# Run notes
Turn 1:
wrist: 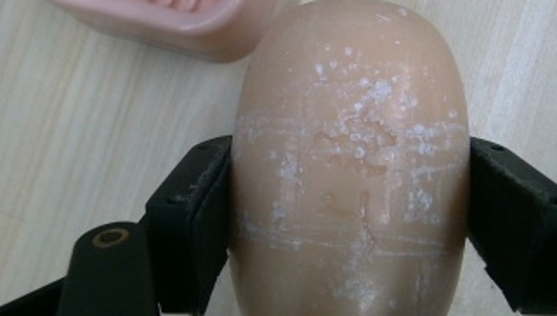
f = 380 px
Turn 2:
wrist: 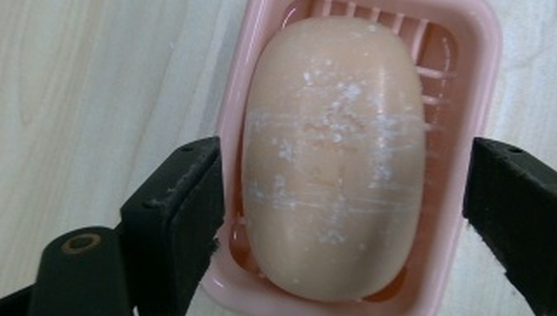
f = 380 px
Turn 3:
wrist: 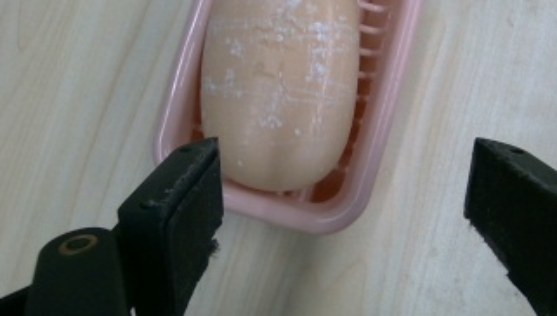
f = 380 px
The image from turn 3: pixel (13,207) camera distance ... 0.189 metres
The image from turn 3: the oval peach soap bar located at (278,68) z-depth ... 0.129 metres
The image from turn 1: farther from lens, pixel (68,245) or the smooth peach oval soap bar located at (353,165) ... pixel (68,245)
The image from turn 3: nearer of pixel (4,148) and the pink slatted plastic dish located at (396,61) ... the pink slatted plastic dish located at (396,61)
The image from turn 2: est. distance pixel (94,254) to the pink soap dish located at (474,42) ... 0.119 metres
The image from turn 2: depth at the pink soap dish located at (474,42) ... 0.115 metres
